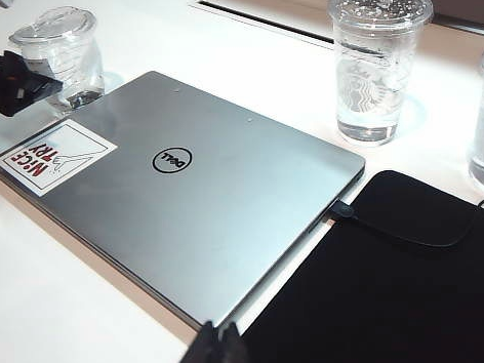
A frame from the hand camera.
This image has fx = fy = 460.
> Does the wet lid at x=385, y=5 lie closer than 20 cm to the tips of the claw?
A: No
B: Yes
A: No
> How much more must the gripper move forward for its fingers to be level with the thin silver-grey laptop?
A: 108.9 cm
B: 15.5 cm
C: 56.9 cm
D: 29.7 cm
D: 29.7 cm
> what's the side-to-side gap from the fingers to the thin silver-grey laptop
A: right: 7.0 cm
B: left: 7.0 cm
B: left: 7.0 cm
